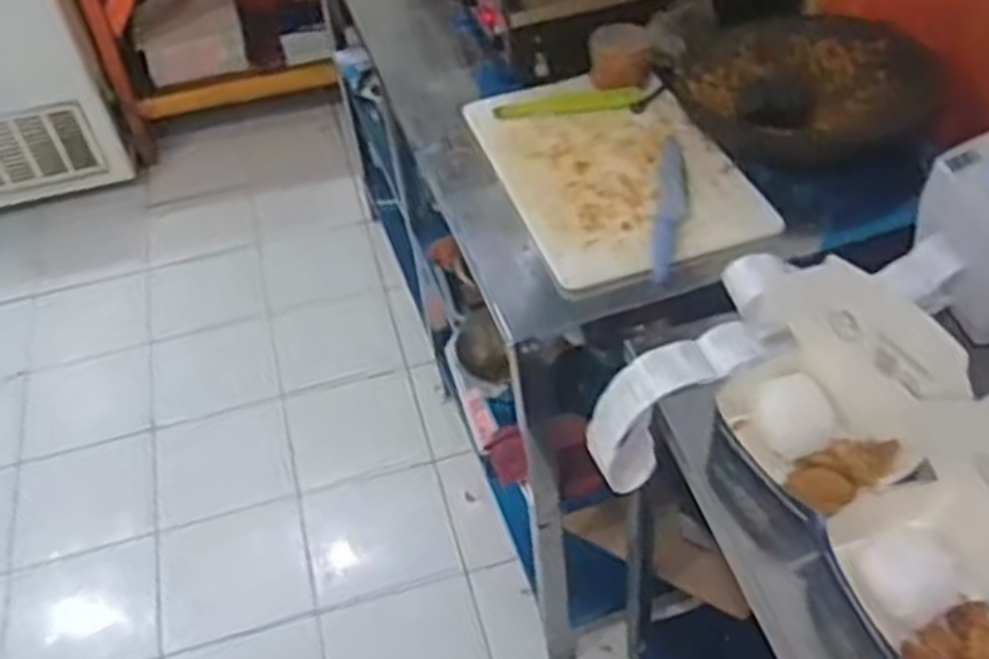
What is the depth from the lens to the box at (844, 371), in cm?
89.1
